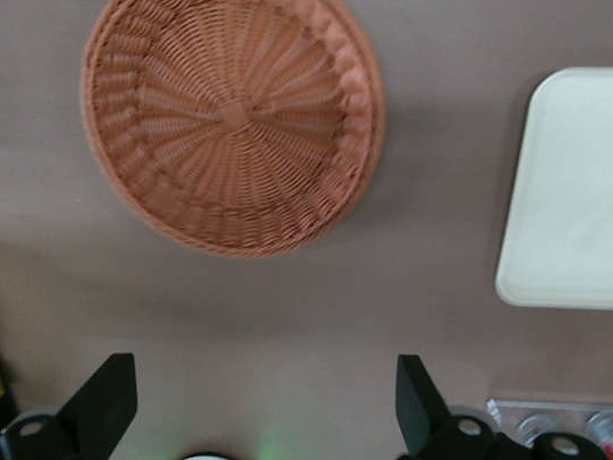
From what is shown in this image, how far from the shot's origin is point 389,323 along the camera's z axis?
22.24 inches

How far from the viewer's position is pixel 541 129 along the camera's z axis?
452 mm

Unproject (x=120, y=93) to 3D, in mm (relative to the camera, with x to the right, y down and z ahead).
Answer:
(-189, -139, 443)

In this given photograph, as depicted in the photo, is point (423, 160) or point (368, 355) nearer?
point (423, 160)

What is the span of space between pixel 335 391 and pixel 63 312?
1.270 ft

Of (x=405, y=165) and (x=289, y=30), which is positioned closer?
(x=289, y=30)

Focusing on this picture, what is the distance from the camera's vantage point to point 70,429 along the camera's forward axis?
11.3 centimetres

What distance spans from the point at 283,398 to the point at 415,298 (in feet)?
0.798

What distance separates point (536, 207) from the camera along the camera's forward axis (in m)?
0.487

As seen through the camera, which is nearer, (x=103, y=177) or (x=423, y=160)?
(x=423, y=160)

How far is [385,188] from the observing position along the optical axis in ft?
1.611

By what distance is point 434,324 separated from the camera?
1.839 feet

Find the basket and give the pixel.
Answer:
(230, 98)

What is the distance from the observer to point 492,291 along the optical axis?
0.535 m

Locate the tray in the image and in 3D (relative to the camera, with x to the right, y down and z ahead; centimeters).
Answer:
(586, 190), at (30.1, -4.3, 47.5)

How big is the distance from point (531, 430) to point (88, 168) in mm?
660

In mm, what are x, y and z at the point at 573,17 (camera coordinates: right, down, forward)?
(250, -198, 409)

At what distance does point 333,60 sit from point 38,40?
0.310m

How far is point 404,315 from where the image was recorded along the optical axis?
0.558 meters
